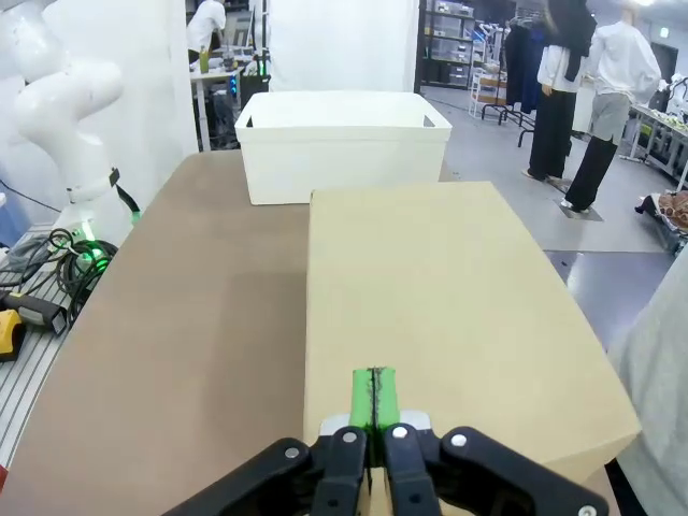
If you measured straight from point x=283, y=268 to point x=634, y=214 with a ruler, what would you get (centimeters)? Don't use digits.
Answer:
three hundred seventeen centimetres
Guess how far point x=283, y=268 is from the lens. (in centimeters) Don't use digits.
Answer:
forty-eight centimetres
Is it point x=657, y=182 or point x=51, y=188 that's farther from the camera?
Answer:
point x=657, y=182
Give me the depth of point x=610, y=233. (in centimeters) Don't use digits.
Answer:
two hundred twenty-one centimetres
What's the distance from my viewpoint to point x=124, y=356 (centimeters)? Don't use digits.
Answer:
thirty-seven centimetres
